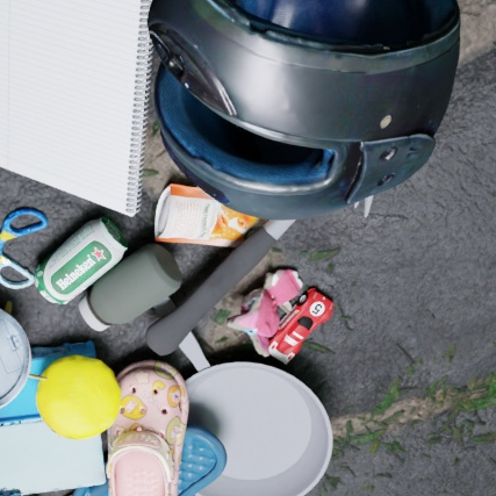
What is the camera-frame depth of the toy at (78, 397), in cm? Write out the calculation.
Edge pixels: (78, 354), (78, 440)
Real span across the view ≈ 9.4 cm
Span in pixels = 440 − 354 = 86 px
Focal length ≈ 1070 px
Depth = focal length × real span / span in pixels = 1070 × 9.4 / 86 = 117.0 cm
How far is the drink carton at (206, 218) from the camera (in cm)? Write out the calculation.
Edge pixels: (154, 211), (258, 219)
Real span across the view ≈ 11.2 cm
Span in pixels = √((258 − 154)² + (219 − 211)²) = 104 px
Depth = focal length × real span / span in pixels = 1070 × 11.2 / 104 = 115.2 cm
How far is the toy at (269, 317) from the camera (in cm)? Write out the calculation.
Edge pixels: (296, 270), (256, 350)
Real span across the view ≈ 10.1 cm
Span in pixels = √((296 − 256)² + (350 − 270)²) = 89 px
Depth = focal length × real span / span in pixels = 1070 × 10.1 / 89 = 121.4 cm
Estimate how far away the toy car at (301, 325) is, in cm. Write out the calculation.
Edge pixels: (324, 292), (277, 359)
Real span across the view ≈ 9.4 cm
Span in pixels = √((324 − 277)² + (359 − 292)²) = 82 px
Depth = focal length × real span / span in pixels = 1070 × 9.4 / 82 = 122.7 cm
